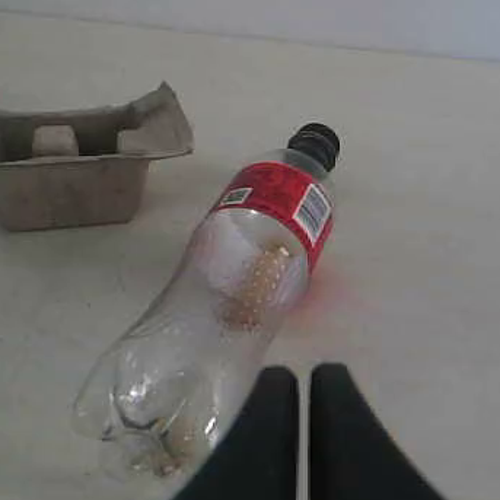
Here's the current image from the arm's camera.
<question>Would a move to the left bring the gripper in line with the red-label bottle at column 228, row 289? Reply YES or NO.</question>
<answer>YES.</answer>
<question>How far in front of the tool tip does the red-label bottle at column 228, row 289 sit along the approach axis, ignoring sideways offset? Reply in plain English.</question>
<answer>Roughly 19.6 cm ahead of the tips.</answer>
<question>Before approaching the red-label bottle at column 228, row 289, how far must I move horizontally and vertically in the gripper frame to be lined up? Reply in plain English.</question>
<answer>Move the gripper 3.5 cm left and 7.0 cm down.</answer>
